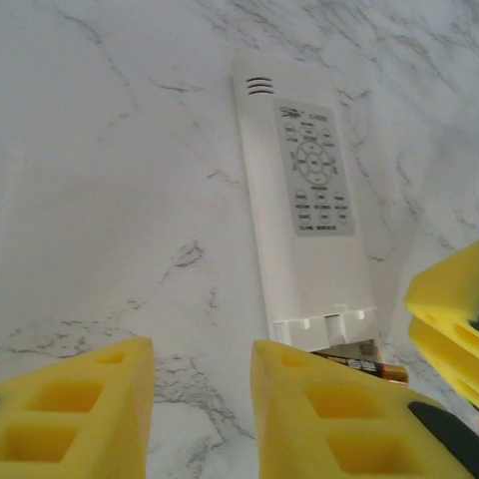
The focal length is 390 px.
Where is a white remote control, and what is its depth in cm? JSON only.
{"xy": [313, 263], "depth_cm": 15.7}
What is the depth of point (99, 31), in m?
0.154
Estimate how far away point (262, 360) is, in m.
0.080
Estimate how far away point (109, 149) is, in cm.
14.5
